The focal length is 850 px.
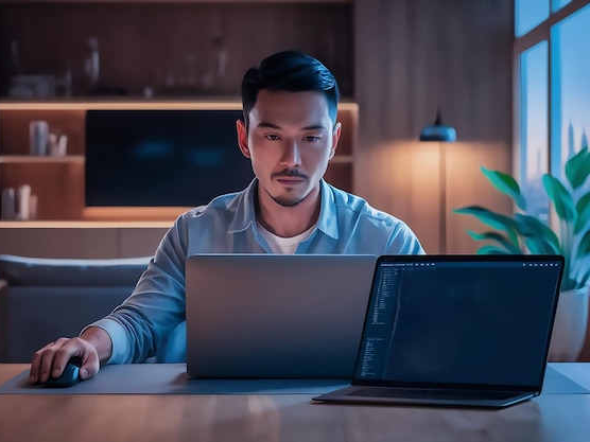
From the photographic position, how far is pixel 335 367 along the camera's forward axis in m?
1.49

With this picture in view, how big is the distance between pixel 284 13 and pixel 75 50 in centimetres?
152

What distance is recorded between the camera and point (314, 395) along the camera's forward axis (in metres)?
1.37

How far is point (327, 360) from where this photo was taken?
148cm

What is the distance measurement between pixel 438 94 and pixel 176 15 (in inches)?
76.3

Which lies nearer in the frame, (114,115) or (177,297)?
(177,297)

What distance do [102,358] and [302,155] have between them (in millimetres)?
621

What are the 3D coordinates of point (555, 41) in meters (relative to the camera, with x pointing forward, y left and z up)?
(5.08, -1.55, 1.07)

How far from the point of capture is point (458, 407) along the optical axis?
1.28m

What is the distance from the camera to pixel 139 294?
1.91 metres

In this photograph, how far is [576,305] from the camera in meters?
4.15

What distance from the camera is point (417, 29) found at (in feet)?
19.4

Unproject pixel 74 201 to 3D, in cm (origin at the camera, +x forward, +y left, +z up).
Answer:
(614, 159, 14)

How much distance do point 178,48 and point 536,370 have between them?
511 centimetres

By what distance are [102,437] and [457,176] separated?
5.07 metres

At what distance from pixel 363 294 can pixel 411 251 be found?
629mm

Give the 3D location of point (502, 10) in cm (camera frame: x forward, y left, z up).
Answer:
(595, -145, 147)

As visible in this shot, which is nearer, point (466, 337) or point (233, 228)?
point (466, 337)

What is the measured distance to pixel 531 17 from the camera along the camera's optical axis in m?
5.72

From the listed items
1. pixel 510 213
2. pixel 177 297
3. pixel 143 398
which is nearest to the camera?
pixel 143 398

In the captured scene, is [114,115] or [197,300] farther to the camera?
[114,115]

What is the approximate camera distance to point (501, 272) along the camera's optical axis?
1.37m

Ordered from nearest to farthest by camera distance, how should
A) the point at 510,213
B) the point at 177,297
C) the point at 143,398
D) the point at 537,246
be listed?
1. the point at 143,398
2. the point at 177,297
3. the point at 537,246
4. the point at 510,213
